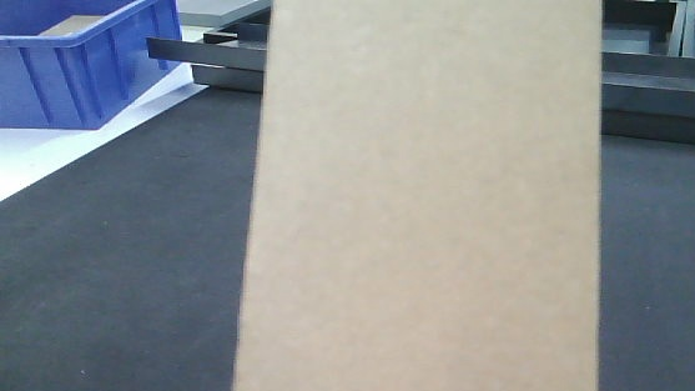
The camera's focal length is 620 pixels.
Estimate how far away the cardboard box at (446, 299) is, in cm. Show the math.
Real size ≈ 5.1 cm
Edges: (242, 297), (598, 302)
Apparent size = sqrt((598 - 242)^2 + (302 - 297)^2) = 356 px
Depth = focal length * real size / apparent size = 620 * 5.1 / 356 = 8.9 cm
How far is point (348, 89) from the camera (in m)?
0.10
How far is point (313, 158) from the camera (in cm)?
9.3
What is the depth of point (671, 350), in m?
0.58
